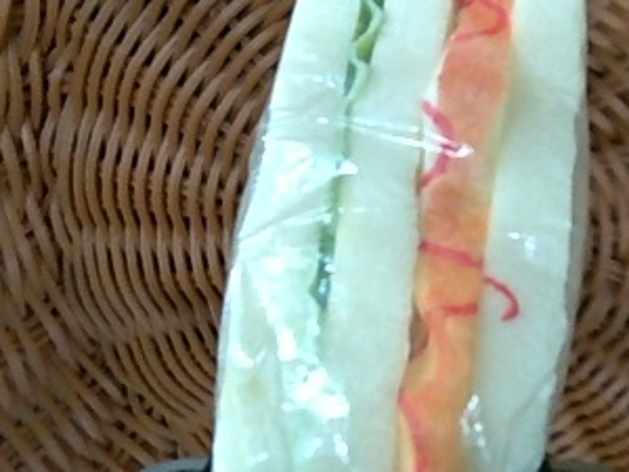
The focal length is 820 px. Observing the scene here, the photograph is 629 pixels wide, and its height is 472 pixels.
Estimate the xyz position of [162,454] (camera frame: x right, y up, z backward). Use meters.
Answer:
(-0.041, -0.061, -0.247)

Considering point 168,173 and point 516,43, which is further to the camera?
point 168,173

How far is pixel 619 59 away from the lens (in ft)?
0.57

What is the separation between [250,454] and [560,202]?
0.05 meters

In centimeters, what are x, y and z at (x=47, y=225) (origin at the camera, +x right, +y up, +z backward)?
(-6.9, 0.4, -23.1)

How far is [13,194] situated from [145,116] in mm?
41

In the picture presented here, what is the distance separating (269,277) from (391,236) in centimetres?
1.7

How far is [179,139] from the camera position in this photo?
21.2cm

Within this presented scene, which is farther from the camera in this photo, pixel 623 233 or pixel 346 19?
pixel 623 233

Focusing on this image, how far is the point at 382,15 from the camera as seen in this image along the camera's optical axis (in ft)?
0.41

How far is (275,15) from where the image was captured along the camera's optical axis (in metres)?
0.19

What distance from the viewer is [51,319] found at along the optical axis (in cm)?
23.6

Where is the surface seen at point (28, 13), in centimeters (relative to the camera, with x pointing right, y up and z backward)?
(-6.7, 5.3, -20.2)

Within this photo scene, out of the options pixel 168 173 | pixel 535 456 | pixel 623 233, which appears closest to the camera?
pixel 535 456

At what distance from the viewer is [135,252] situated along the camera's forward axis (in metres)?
0.23

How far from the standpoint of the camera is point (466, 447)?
0.348 feet

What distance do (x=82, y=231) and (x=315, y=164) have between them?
127 millimetres

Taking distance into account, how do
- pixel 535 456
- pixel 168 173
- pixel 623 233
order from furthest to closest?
pixel 168 173 → pixel 623 233 → pixel 535 456

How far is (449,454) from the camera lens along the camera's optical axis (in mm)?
105

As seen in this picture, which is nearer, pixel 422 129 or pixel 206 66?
pixel 422 129

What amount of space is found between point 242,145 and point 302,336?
107mm

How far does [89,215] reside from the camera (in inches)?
8.92
